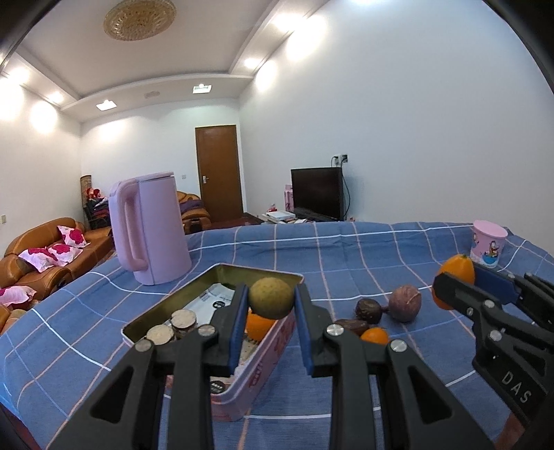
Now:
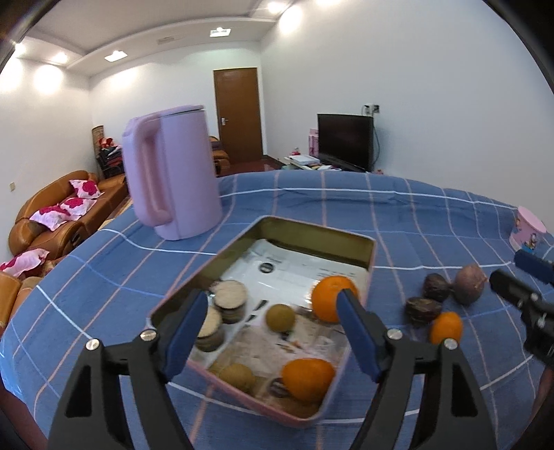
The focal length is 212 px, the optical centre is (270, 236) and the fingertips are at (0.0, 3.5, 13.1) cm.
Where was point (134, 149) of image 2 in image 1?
[117, 208]
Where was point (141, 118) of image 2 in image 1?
[123, 182]
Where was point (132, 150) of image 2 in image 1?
[115, 208]
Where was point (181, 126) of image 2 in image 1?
[155, 190]
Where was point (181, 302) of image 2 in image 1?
[147, 323]
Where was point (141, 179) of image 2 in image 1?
[123, 233]
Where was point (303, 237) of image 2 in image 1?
[248, 280]
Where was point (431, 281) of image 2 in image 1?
[360, 305]
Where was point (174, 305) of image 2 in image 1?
[141, 324]
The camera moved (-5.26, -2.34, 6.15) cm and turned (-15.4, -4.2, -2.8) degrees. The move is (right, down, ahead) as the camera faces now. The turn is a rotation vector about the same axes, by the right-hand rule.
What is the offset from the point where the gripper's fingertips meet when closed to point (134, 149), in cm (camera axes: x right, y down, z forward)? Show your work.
Same point in image 1: (117, 208)
Lens distortion: too large to triangulate
Depth by eye ≈ 20.6 cm
Right of the camera ≈ -16.9 cm
Down from the camera ≈ -10.9 cm
From the fingertips = (right, down, depth) − fingertips = (-16.9, -10.9, 20.6) − (0.0, 3.5, 13.1) = (-16.9, -14.4, 7.5) cm
Would closing now pinch that exact spot? no
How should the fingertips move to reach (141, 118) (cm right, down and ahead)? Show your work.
Same point in image 1: (123, 182)
Lens distortion: too large to triangulate
Depth by eye ≈ 20.3 cm
Right of the camera ≈ -16.6 cm
Down from the camera ≈ -15.2 cm
From the fingertips = (right, down, depth) − fingertips = (-16.6, -15.2, 20.3) − (0.0, 3.5, 13.1) = (-16.6, -18.7, 7.2) cm
Would closing now pinch that exact spot? no
